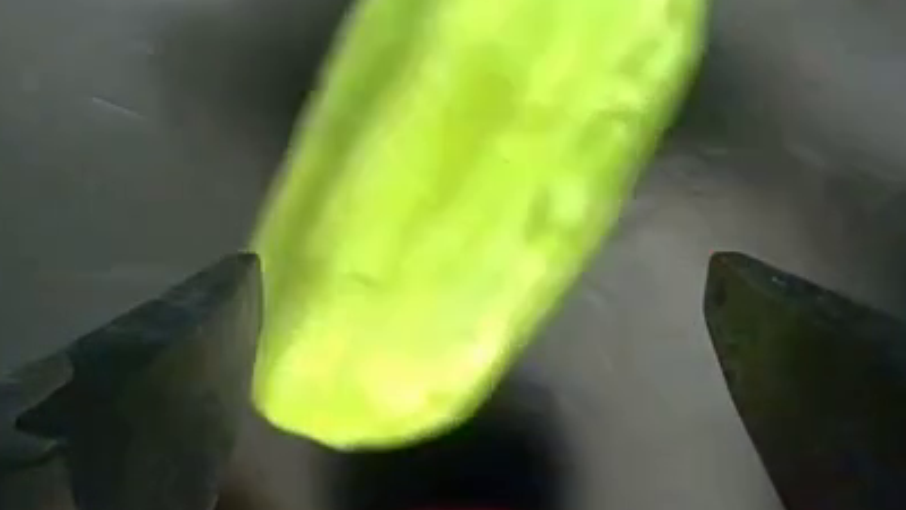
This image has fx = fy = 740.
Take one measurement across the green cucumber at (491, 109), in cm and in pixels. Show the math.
Physical size: about 5.3 cm
Endpoints: (340, 24), (632, 189)
Size in pixels = sqrt((632 - 340)^2 + (189 - 24)^2) = 335 px
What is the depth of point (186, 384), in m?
0.08
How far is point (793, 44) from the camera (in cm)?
14.0
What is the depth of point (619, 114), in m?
0.10
